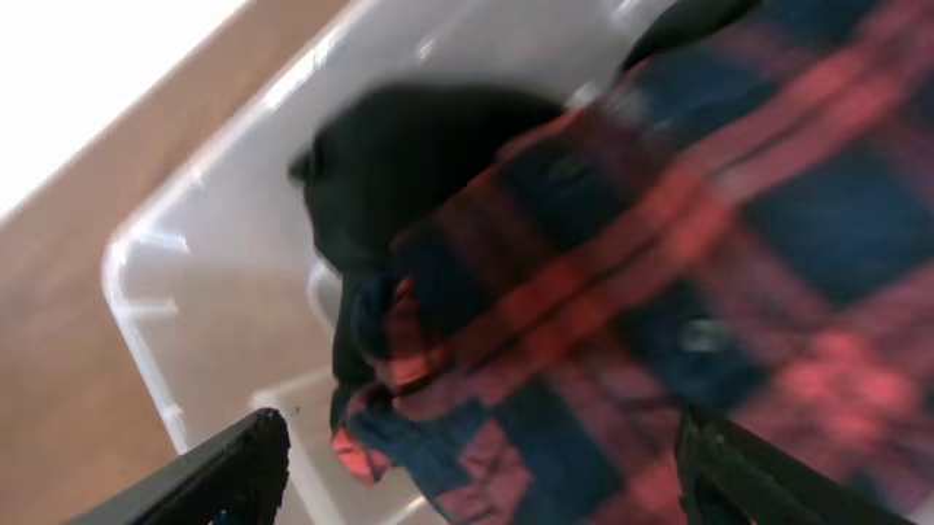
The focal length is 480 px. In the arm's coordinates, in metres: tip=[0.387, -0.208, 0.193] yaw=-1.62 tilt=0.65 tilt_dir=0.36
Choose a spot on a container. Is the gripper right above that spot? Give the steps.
Container: pixel (222, 290)
Spot straight below the gripper: (531, 383)
Gap right in the image ~ -0.188 m
Gap up in the image ~ 0.039 m
Image right, in the arm's axes = (cos(yaw), sin(yaw)) = (cos(-1.62), sin(-1.62)) = (-0.049, -0.999)
Image up, in the arm's axes = (-sin(yaw), cos(yaw)) = (0.999, -0.049)
Move = gap right * image right + gap up * image up = -0.188 * (-0.049, -0.999) + 0.039 * (0.999, -0.049) = (0.048, 0.186) m
New position = tip + move = (0.387, -0.208) + (0.048, 0.186) = (0.435, -0.022) m
Length of the move = sqrt(0.048**2 + 0.186**2) = 0.192 m
Lined up (within 0.02 m)? 0.192 >= 0.02, so no
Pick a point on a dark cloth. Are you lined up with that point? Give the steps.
Dark cloth: pixel (679, 257)
Spot straight below the gripper: (531, 383)
Gap right in the image ~ 0.054 m
Gap up in the image ~ 0.046 m
Image right, in the arm's axes = (cos(yaw), sin(yaw)) = (cos(-1.62), sin(-1.62)) = (-0.049, -0.999)
Image up, in the arm's axes = (-sin(yaw), cos(yaw)) = (0.999, -0.049)
Move = gap right * image right + gap up * image up = 0.054 * (-0.049, -0.999) + 0.046 * (0.999, -0.049) = (0.043, -0.056) m
New position = tip + move = (0.387, -0.208) + (0.043, -0.056) = (0.430, -0.264) m
Length of the move = sqrt(0.043**2 + (-0.056)**2) = 0.071 m
Lined up (within 0.02 m)? 0.071 >= 0.02, so no
